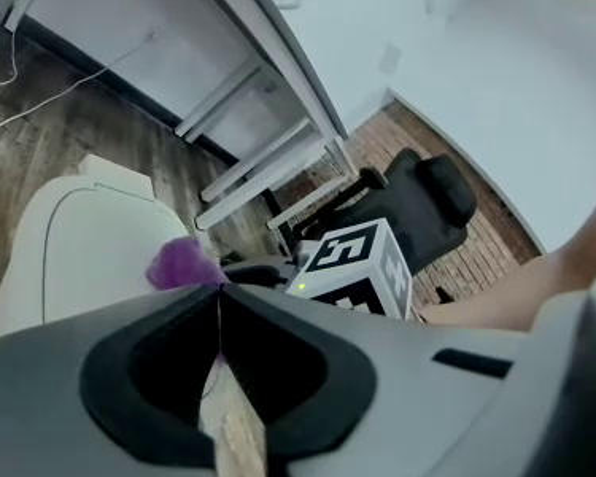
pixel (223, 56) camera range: 103 cm
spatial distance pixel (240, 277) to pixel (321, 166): 190 cm
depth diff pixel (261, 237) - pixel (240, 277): 138 cm
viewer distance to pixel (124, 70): 80 cm
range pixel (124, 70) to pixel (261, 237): 133 cm
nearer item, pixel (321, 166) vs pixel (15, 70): Pixel (15, 70)
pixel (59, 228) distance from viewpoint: 14 cm
